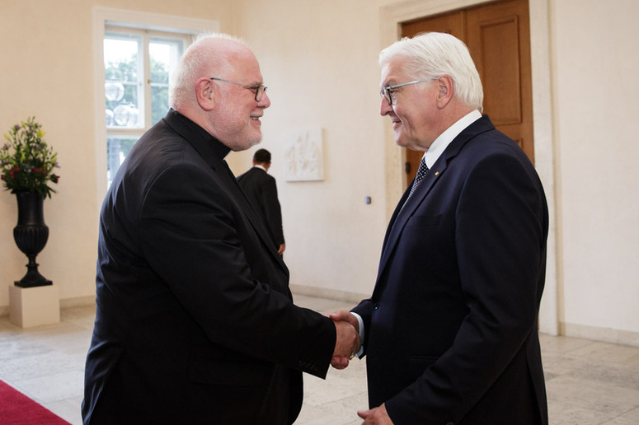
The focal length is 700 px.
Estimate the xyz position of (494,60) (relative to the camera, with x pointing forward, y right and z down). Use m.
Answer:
(7.21, 1.81, -1.58)

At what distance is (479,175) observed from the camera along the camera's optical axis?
5.57 feet

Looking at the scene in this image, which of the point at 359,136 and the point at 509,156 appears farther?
the point at 359,136

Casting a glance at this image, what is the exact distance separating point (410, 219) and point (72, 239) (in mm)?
8200

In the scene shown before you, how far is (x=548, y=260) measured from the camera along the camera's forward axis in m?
6.64

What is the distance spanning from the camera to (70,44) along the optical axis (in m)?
9.29

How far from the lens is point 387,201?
844 cm

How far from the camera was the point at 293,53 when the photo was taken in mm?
9752

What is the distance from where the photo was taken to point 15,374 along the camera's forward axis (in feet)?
19.3

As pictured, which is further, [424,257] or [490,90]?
[490,90]

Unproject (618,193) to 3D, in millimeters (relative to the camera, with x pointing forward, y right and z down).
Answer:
(6132, 2659, -172)

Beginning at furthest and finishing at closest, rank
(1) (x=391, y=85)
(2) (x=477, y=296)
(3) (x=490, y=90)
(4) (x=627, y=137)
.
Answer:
1. (3) (x=490, y=90)
2. (4) (x=627, y=137)
3. (1) (x=391, y=85)
4. (2) (x=477, y=296)

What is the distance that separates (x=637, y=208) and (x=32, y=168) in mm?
6450

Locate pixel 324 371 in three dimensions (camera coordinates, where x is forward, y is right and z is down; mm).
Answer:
(2011, 15, 458)

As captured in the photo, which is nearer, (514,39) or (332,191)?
(514,39)

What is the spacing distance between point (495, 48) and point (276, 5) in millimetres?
3948

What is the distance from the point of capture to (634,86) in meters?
5.99

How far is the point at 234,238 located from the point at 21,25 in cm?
827

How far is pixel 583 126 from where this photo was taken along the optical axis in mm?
6388

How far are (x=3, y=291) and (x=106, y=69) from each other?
337 cm

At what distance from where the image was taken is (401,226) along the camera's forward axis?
6.27 ft

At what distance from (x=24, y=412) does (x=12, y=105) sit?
204 inches

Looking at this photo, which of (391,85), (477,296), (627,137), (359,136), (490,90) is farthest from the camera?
(359,136)
